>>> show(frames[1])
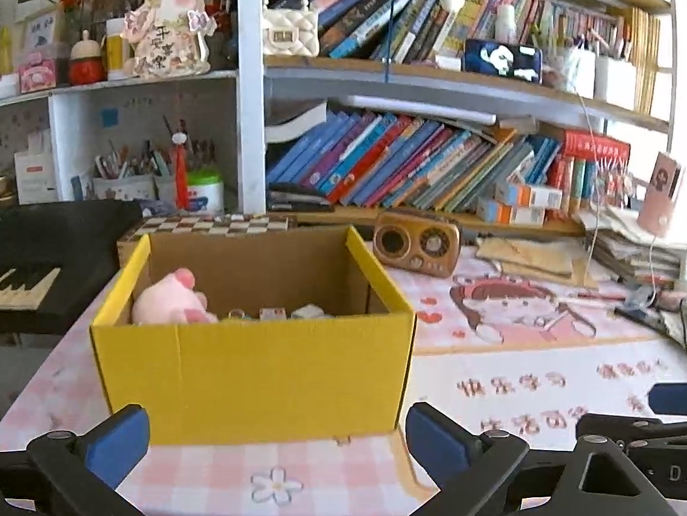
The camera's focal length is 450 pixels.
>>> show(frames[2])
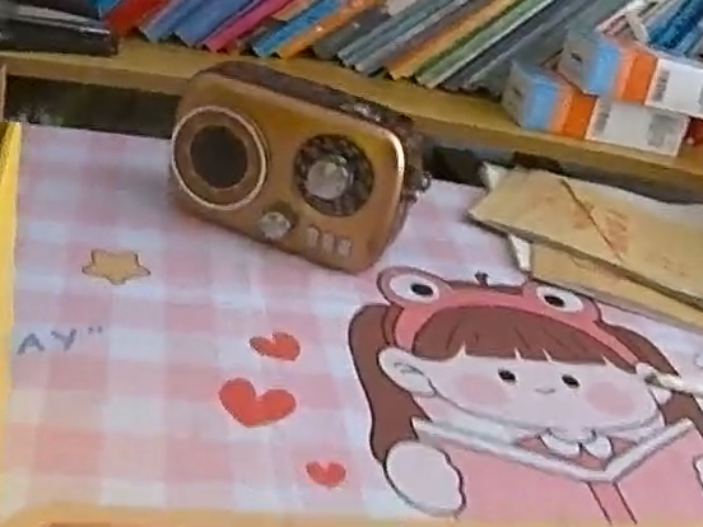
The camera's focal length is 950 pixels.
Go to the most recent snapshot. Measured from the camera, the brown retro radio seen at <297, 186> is 513 millimeters away.
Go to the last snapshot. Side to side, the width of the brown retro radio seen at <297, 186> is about 92 millimeters.
